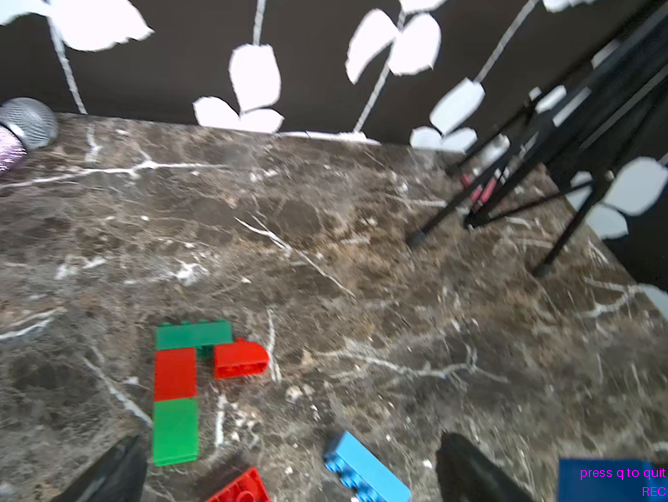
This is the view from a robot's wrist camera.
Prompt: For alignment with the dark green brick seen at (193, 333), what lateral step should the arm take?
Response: Centering the tool tip on the dark green brick seen at (193, 333) calls for a sideways translation of 0.081 metres to the left.

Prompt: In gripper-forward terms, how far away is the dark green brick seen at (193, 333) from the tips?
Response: Along the gripper's pointing direction, the dark green brick seen at (193, 333) lies ahead of the fingertips by 0.167 metres.

